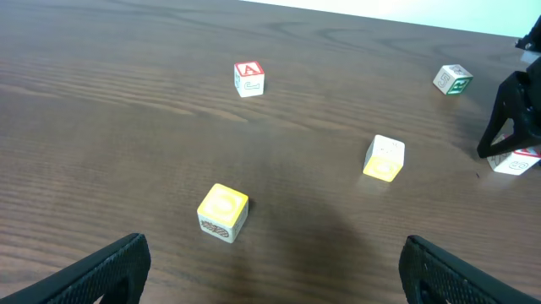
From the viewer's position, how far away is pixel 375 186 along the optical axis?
0.890 feet

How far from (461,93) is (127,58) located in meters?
0.48

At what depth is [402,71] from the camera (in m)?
0.42

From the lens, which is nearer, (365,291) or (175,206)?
(365,291)

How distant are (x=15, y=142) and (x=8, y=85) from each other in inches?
4.06

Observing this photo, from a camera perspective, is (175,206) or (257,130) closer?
(175,206)

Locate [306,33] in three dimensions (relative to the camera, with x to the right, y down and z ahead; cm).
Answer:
(5.9, -20.7, 47.4)

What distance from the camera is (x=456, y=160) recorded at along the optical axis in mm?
305

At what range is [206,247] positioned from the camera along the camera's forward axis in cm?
21.7

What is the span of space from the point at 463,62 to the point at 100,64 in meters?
0.56

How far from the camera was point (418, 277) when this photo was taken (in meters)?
0.08

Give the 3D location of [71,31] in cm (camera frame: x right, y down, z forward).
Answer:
(-30.4, -18.3, 41.1)

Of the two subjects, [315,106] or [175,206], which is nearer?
[175,206]

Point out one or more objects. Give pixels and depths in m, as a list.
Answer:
- green-marked block (453, 79): 0.367 m

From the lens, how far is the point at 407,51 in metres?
0.46

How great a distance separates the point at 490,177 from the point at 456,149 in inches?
1.72

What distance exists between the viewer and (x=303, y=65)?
1.330 ft

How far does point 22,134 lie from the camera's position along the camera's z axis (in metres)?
0.27
